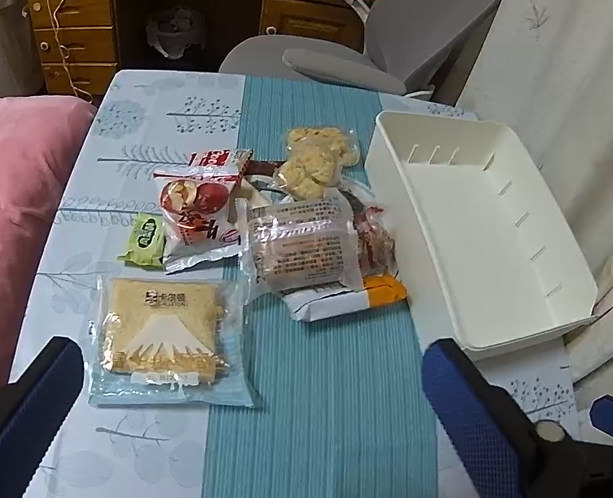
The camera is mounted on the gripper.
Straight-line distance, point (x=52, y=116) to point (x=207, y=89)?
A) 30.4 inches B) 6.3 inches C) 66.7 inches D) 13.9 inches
D
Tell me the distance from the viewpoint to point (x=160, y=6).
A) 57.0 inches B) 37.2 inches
A
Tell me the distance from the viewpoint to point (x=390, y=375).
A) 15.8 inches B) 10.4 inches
A
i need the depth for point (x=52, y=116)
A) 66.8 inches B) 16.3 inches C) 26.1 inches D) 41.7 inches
C
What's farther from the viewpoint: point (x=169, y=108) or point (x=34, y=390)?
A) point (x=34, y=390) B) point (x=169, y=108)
B
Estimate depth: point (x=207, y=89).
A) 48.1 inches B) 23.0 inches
B
